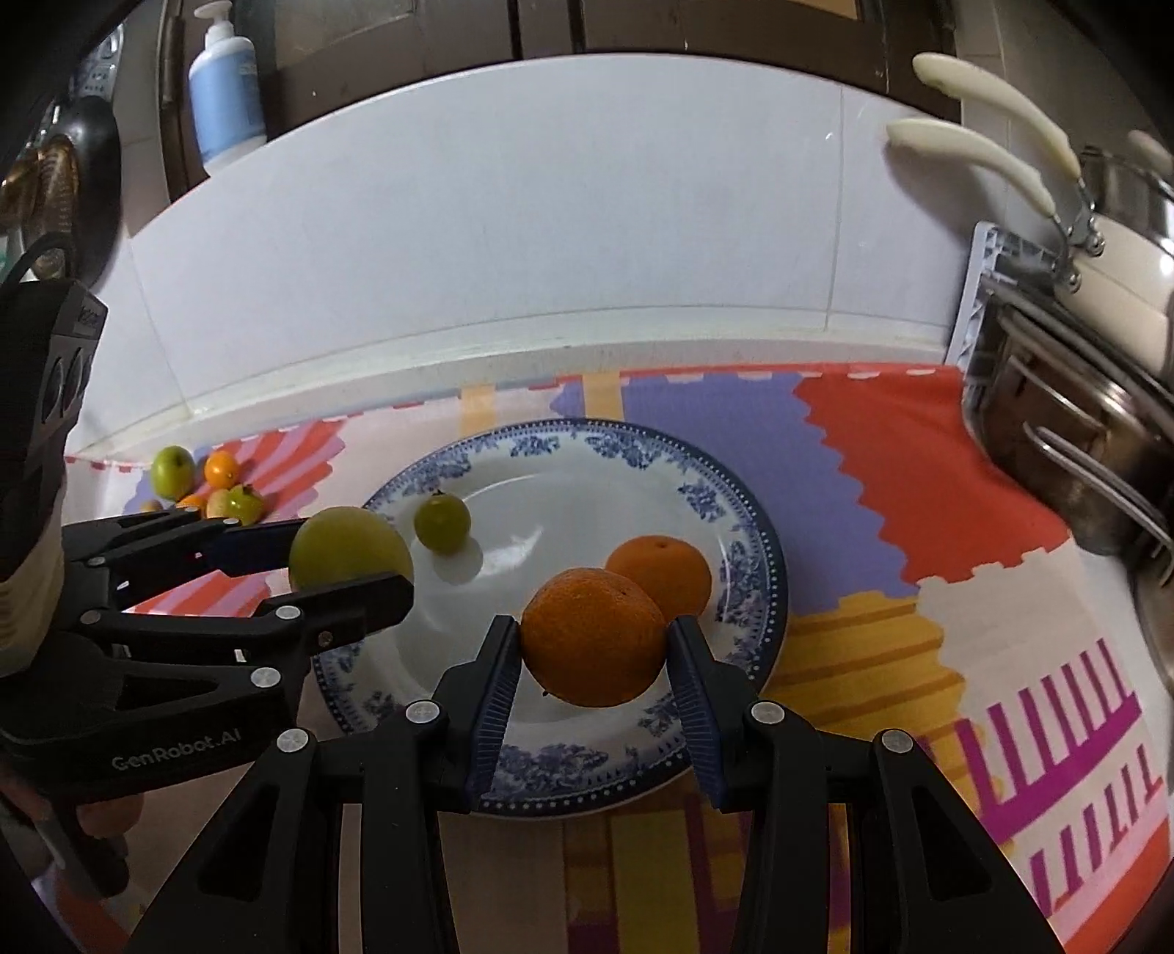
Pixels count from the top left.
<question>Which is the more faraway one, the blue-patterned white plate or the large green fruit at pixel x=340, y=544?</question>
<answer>The blue-patterned white plate.</answer>
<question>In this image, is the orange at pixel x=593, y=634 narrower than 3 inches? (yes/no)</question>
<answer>Yes.</answer>
